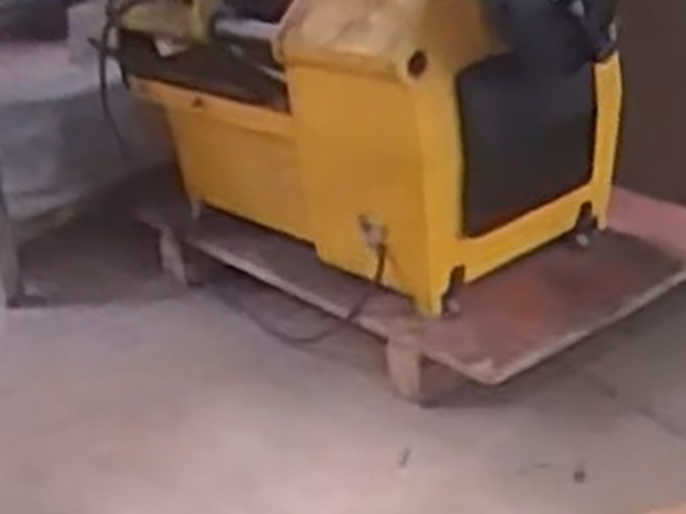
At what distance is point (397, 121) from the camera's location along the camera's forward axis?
1471mm

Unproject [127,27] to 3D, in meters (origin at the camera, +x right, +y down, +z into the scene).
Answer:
(-0.253, -0.271, 1.792)

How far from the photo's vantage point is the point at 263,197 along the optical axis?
1733mm

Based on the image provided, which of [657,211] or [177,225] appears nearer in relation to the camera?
[657,211]

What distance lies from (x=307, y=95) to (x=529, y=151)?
9.48 inches

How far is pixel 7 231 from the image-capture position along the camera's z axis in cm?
192.6

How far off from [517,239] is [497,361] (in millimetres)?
140

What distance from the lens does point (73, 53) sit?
2620 millimetres

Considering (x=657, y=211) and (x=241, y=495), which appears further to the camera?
(x=657, y=211)

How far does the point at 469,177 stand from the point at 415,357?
20.0 cm

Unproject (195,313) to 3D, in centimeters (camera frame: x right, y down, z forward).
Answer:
(-17.9, 6.8, 185.1)

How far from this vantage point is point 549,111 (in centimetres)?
154.5

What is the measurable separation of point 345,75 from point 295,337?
0.364 m

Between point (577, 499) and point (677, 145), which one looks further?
point (677, 145)

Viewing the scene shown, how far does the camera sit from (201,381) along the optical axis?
1717 millimetres

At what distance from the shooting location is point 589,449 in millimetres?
1463

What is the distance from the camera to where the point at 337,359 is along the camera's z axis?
169.2cm

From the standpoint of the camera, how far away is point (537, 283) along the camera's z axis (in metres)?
1.613

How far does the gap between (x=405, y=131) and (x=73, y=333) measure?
57.3 centimetres

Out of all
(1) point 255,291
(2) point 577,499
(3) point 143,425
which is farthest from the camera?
(1) point 255,291

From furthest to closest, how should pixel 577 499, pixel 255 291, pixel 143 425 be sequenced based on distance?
pixel 255 291 > pixel 143 425 > pixel 577 499

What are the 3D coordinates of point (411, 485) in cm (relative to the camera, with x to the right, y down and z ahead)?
(6.6, 22.0, 144.9)

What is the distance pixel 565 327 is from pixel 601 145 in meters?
0.197
